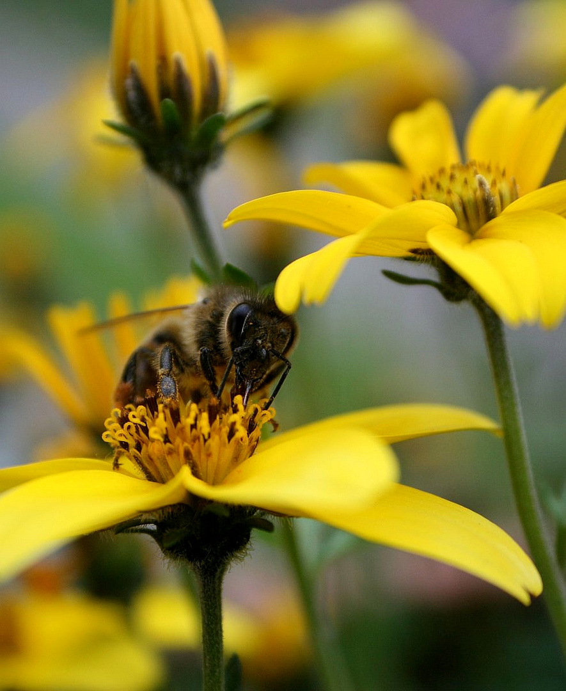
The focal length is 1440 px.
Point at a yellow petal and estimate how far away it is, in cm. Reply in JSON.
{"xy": [442, 537], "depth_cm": 6.7}
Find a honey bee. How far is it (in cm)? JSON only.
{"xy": [213, 350], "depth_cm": 8.4}
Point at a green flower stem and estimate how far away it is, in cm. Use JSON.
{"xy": [201, 231], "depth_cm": 9.0}
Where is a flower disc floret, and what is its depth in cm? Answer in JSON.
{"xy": [185, 437], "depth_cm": 7.7}
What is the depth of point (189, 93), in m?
0.09
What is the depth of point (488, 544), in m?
0.07
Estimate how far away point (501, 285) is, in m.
0.07
